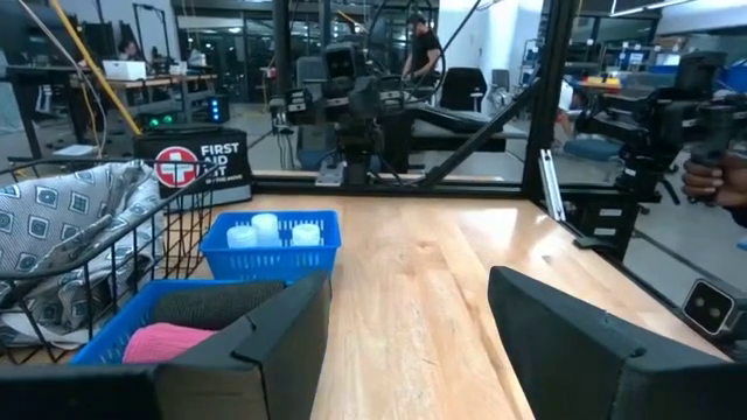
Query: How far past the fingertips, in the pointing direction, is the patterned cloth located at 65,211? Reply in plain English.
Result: The approach-axis offset between the TCP and the patterned cloth located at 65,211 is 9.0 in.
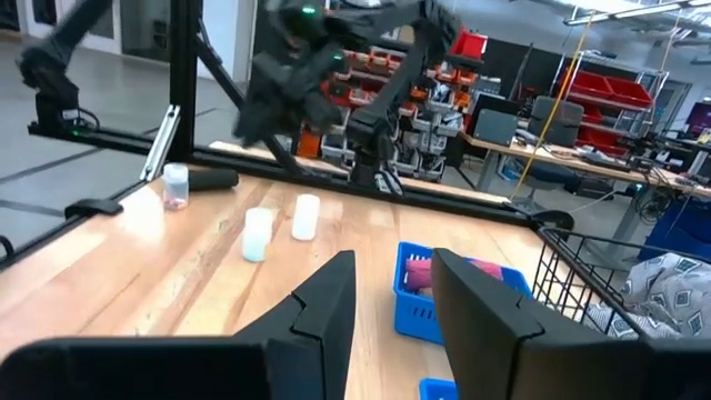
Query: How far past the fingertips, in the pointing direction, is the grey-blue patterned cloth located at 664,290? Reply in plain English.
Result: The approach-axis offset between the TCP and the grey-blue patterned cloth located at 664,290 is 8.6 in.
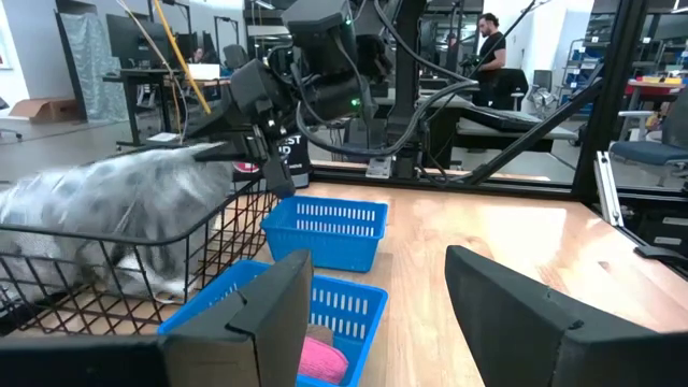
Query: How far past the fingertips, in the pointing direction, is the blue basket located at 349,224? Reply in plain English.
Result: The approach-axis offset between the TCP and the blue basket located at 349,224 is 14.4 in.
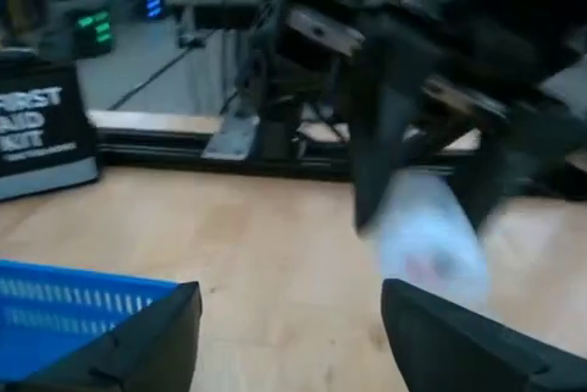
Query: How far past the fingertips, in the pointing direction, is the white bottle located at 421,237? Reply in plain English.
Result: The approach-axis offset between the TCP and the white bottle located at 421,237 is 1.2 in.
